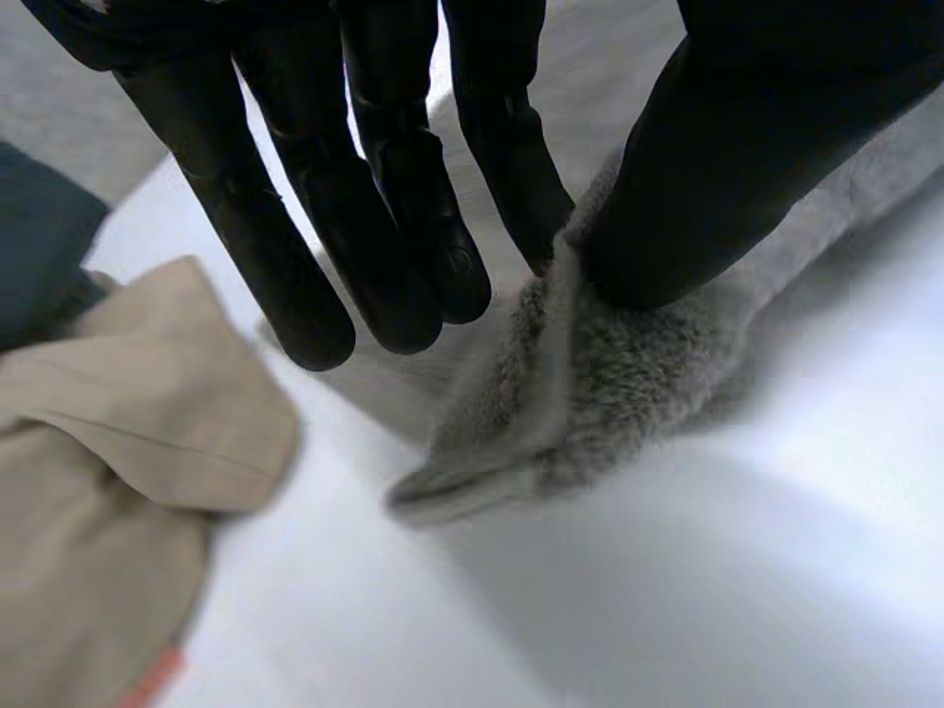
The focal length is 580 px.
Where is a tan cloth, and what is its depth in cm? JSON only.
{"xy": [142, 424], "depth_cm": 21.2}
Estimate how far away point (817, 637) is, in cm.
13.7
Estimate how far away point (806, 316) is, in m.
0.179
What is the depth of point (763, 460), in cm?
16.4
